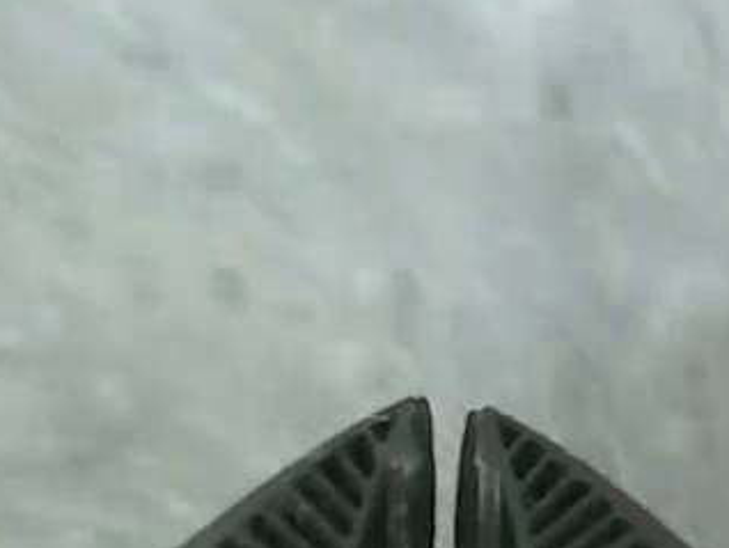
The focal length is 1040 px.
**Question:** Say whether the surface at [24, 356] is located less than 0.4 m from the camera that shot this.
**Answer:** Yes

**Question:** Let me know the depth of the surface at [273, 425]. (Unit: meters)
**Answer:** ~0.200 m

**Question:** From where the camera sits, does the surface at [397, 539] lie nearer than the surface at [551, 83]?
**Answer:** Yes

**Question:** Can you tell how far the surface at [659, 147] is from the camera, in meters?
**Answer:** ~0.208 m

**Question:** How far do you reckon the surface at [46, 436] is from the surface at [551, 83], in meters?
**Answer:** ~0.116 m

